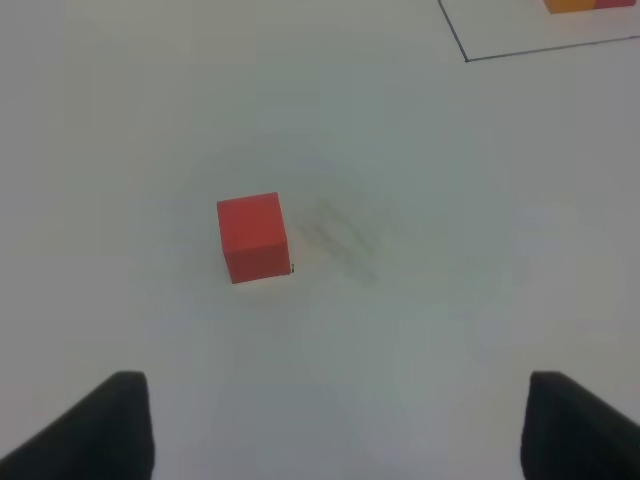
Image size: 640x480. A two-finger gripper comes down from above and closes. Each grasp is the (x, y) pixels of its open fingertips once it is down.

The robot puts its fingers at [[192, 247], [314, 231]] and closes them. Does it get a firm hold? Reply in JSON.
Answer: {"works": true}

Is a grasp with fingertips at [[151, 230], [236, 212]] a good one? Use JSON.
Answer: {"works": false, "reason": "slips"}

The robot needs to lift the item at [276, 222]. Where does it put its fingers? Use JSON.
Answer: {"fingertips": [[208, 256], [302, 240]]}

